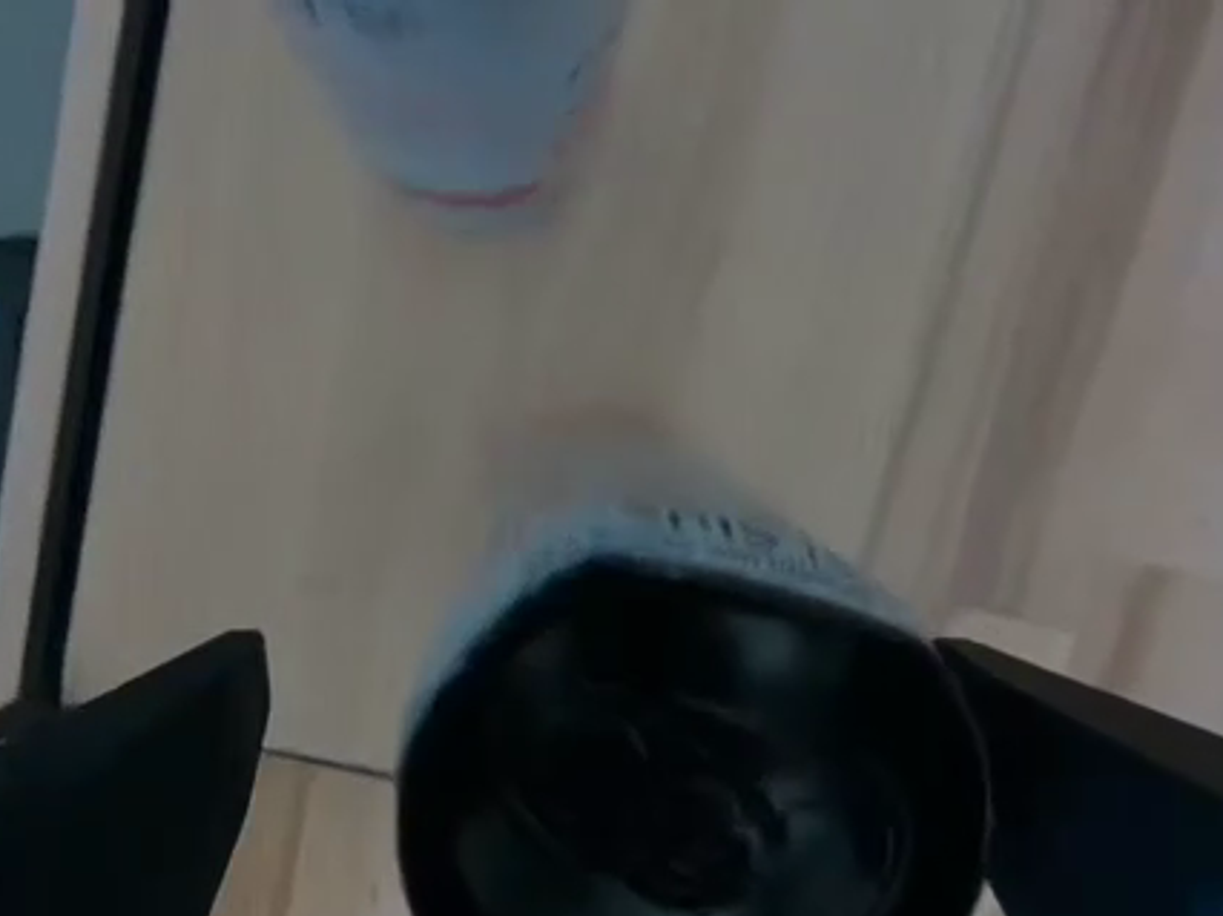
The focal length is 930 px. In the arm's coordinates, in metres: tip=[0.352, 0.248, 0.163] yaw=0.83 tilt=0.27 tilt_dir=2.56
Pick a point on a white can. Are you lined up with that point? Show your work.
White can: at (463, 76)
Where the gripper would land: (624, 688)
Gap right in the image: about -0.019 m
Gap up in the image: about 0.074 m
Image right, in the arm's axes = (cos(yaw), sin(yaw)) = (cos(0.83), sin(0.83)) = (0.675, 0.738)
Image up, in the arm's axes = (-sin(yaw), cos(yaw)) = (-0.738, 0.675)
Move = gap right * image right + gap up * image up = -0.019 * (0.675, 0.738) + 0.074 * (-0.738, 0.675) = (-0.067, 0.036) m
New position = tip + move = (0.352, 0.248) + (-0.067, 0.036) = (0.285, 0.284) m
Distance to move = sqrt((-0.067)^2 + 0.036^2) = 0.076 m
Lined up (within 0.02 m)? 0.076 >= 0.02, so no
